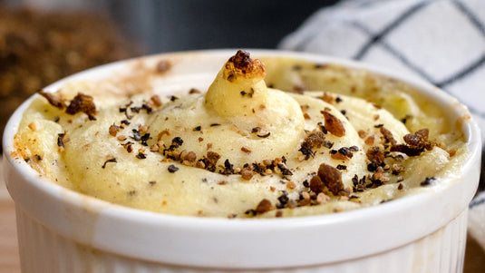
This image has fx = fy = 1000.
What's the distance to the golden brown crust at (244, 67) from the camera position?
8.2in

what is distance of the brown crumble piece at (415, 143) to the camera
8.2in

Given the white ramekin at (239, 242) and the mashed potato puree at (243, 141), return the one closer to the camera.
The white ramekin

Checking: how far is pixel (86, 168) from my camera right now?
8.0in

